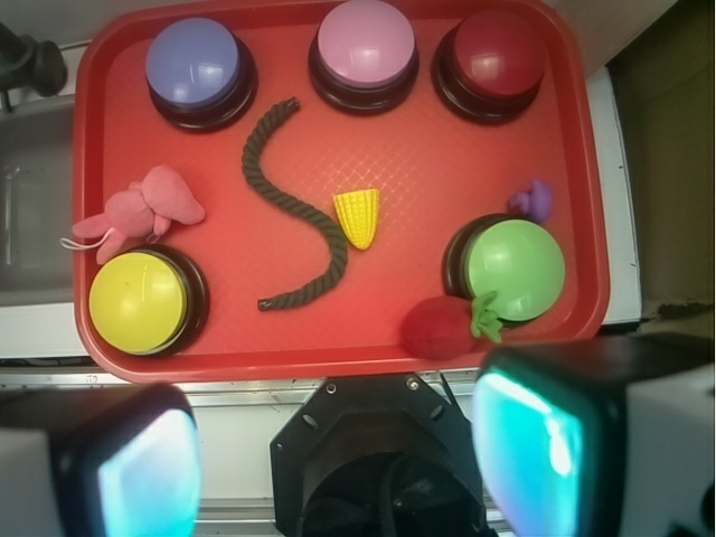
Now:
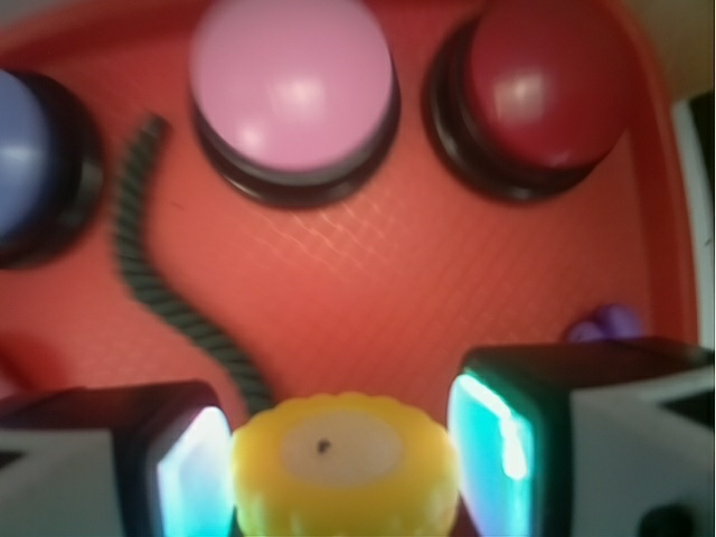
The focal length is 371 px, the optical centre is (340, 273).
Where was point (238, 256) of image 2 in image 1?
[327, 137]
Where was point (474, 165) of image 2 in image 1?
[457, 99]
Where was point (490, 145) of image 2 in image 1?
[463, 86]
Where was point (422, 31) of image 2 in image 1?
[439, 34]
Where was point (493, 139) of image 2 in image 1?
[465, 83]
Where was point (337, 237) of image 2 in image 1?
[381, 134]
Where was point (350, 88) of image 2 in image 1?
[397, 52]
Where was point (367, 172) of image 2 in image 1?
[401, 99]
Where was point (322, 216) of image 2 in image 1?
[374, 122]
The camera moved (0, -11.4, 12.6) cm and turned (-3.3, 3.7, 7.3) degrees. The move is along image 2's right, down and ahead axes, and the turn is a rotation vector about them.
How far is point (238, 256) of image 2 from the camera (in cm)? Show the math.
Same point in image 1: (327, 137)
Lens distortion: small
With the camera's turn undone = (327, 137) rotated by (3.3, -3.7, -7.3) degrees = (283, 116)
Disparity in y = 116 - 256 = -140 px
Pixels from centre = 116 - 273 = -157 px
Depth = (focal length * move down - pixels from centre * move ahead) / disparity = (371 * (-11.4) - (-157) * 12.6) / (-140) = (-4229.4 - (-1978.2)) / (-140) = -2251.2 / (-140) = 16.1 cm
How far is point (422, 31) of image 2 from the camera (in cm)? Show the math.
Same point in image 1: (439, 34)
Lens distortion: too large to triangulate
Depth by eye: about 15.7 cm
